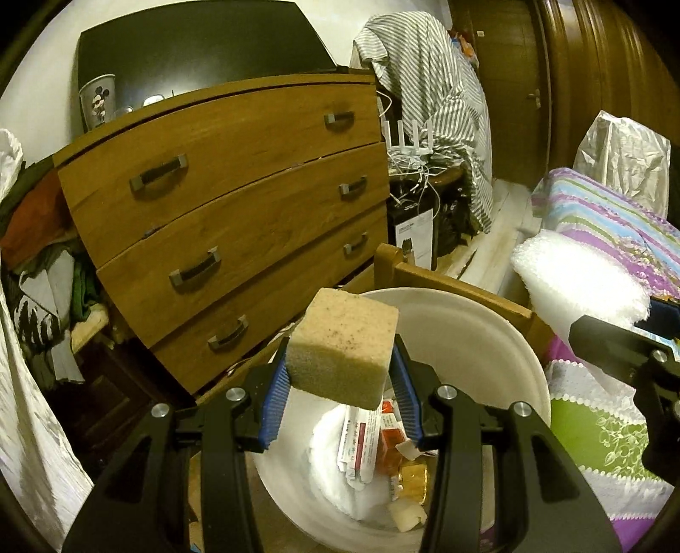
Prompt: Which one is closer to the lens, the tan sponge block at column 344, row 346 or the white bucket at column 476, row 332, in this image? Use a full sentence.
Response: In this photo, of the tan sponge block at column 344, row 346 and the white bucket at column 476, row 332, the one closer to the camera is the tan sponge block.

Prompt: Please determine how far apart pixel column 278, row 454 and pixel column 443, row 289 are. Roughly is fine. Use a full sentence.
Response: Measured in 3D, the distance from pixel column 278, row 454 to pixel column 443, row 289 is 262 mm.

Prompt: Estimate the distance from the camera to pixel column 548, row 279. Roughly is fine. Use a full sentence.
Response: The range from the camera to pixel column 548, row 279 is 99 mm.

